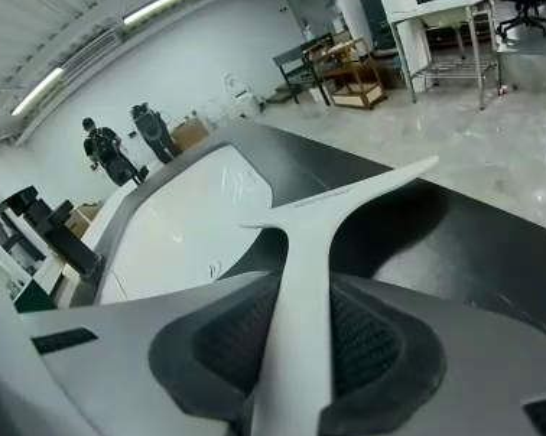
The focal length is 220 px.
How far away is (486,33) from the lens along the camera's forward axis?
95.7 centimetres

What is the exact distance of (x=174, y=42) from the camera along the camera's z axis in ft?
11.083

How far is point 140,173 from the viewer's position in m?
1.879

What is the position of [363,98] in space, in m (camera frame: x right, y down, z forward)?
(0.878, -1.149, 1.801)

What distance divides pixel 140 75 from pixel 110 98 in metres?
0.805

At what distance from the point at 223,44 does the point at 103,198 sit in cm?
441.8

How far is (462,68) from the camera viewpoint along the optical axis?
105.9cm

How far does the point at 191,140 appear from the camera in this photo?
4023 mm

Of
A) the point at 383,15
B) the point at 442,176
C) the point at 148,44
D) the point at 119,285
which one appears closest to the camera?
the point at 119,285

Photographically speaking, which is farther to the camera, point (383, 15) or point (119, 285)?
point (383, 15)

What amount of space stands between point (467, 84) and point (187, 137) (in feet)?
14.501

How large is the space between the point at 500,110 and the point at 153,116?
15.079 ft

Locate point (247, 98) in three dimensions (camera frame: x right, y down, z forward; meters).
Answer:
(-0.590, -2.468, 4.150)

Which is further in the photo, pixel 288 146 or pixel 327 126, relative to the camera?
pixel 327 126

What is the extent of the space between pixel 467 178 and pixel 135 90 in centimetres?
534.1

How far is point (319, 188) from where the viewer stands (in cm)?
19.8

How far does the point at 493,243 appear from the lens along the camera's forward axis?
8.6 centimetres

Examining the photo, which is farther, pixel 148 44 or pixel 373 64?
pixel 148 44

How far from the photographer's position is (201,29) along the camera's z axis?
3.377 metres

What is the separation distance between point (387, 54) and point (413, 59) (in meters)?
0.574

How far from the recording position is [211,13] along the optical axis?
3237mm

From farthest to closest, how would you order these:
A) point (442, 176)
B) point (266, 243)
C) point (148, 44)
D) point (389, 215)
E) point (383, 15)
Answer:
point (148, 44) → point (383, 15) → point (442, 176) → point (266, 243) → point (389, 215)

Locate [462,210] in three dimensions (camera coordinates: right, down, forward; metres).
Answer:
(0.117, 0.001, 0.107)
